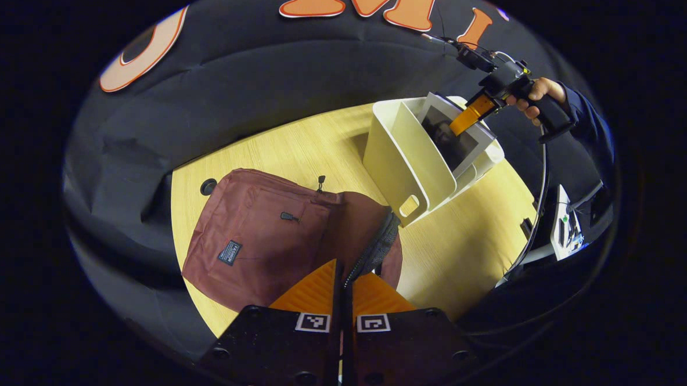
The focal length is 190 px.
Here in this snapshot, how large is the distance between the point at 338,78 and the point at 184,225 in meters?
0.594

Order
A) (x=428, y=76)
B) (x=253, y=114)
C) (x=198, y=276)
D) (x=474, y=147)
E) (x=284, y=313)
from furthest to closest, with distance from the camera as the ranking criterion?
1. (x=428, y=76)
2. (x=253, y=114)
3. (x=474, y=147)
4. (x=198, y=276)
5. (x=284, y=313)

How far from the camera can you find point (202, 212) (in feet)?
0.922

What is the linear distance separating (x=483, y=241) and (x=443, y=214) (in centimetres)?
16.8

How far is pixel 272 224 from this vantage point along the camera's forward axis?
31.3 centimetres

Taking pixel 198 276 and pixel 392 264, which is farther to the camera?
pixel 392 264

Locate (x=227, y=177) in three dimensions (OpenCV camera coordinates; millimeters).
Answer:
(-224, -33, 309)

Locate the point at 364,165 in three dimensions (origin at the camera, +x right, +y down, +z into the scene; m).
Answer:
(0.055, -0.081, 0.469)

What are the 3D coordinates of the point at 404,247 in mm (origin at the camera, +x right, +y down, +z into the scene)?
(136, 138, 382)

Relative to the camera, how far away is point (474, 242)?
15.54 inches

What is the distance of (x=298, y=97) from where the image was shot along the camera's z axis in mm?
409

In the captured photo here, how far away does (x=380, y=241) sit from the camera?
0.430 feet

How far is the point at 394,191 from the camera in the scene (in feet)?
1.235

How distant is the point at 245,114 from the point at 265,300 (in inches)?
18.10

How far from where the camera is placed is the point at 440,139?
34.6cm

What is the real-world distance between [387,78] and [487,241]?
62.0cm

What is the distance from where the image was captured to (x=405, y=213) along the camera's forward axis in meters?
0.406

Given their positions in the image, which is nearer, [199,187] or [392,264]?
[392,264]

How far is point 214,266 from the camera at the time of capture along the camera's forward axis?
9.63 inches

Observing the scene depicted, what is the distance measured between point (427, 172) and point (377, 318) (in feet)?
1.168

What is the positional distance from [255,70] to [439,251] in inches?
23.92

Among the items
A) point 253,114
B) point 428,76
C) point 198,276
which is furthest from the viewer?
point 428,76

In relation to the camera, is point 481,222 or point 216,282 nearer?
point 216,282
